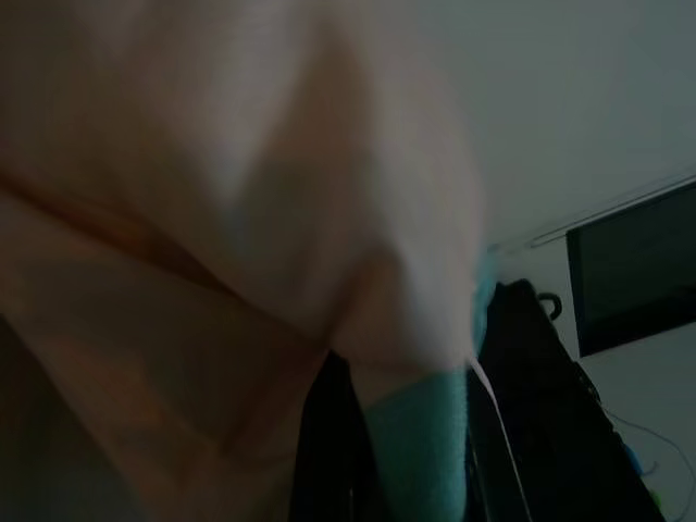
Looking at this photo, would you say the surface at 390,383 is nearer to the camera than the surface at 183,505?
yes
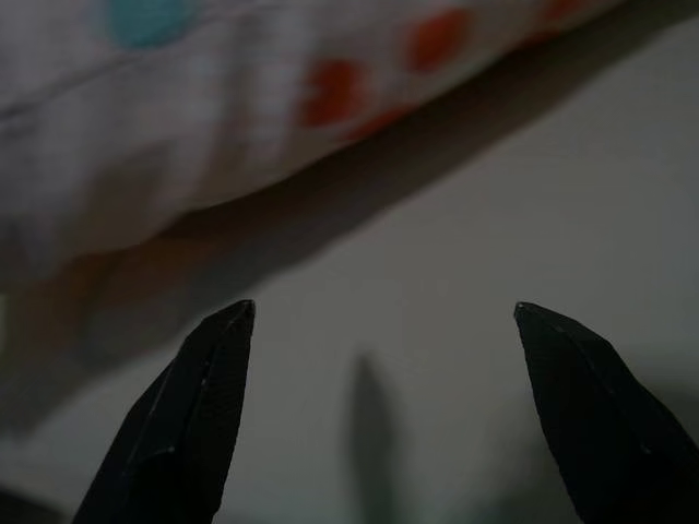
Looking at this photo, would you say the surface at 271,46 is nearer to the camera than the surface at 96,320?
yes
